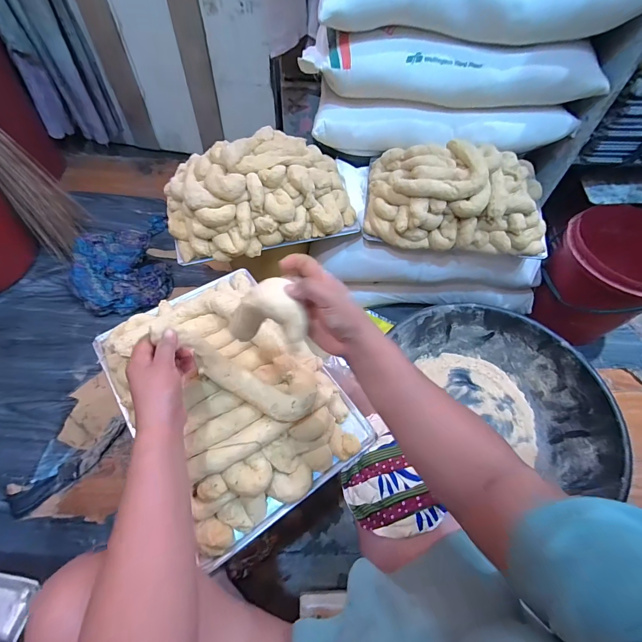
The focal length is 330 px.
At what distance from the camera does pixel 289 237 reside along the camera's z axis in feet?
2.61

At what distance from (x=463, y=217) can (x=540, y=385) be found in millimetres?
499

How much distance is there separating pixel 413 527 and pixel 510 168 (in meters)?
0.81

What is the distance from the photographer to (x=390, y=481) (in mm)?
504

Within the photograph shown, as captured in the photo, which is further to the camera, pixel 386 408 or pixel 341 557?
pixel 341 557

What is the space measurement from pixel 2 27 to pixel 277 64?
814mm

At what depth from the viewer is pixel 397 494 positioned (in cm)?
49.0

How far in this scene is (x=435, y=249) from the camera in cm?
82.6

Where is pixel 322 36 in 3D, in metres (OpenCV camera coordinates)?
(0.005, -0.689, 0.803)

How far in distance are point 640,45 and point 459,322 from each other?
0.72 meters

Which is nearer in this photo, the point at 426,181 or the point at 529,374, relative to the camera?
the point at 426,181

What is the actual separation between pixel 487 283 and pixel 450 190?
1.088 feet

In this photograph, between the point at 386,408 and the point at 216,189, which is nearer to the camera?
the point at 386,408

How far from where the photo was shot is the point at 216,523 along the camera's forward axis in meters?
0.47

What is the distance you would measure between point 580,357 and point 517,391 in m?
0.18

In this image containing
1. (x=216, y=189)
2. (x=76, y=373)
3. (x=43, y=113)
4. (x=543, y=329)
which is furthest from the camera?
(x=43, y=113)

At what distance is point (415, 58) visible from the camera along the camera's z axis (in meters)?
0.78

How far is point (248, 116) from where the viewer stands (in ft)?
4.15

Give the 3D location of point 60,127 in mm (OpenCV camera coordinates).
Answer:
(-976, -725, 1245)

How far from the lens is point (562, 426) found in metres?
0.83

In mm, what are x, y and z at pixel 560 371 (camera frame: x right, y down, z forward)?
(607, 128, 840)

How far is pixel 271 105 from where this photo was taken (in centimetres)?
122.4

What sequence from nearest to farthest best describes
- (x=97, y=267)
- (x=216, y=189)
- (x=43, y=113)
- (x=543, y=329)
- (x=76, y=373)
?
(x=216, y=189)
(x=543, y=329)
(x=76, y=373)
(x=97, y=267)
(x=43, y=113)
